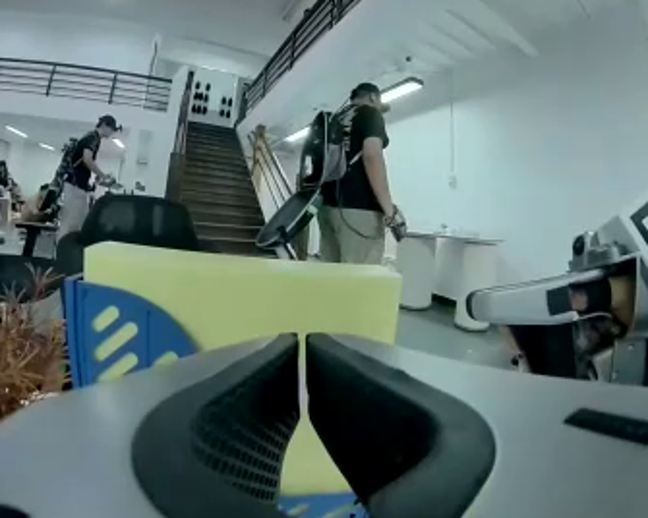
camera to the yellow folder at (238, 290) longer than camera to point (333, 223)?
Nope
Nearer to camera: point (441, 6), or the holder at (115, 333)?
holder at (115, 333)
Which has more distance from the camera: point (184, 2) or point (225, 310)?
point (184, 2)
Let me know how far beyond point (507, 138) point (202, 2) sits along the viewing direction. I need it in m. Number only.
1.88
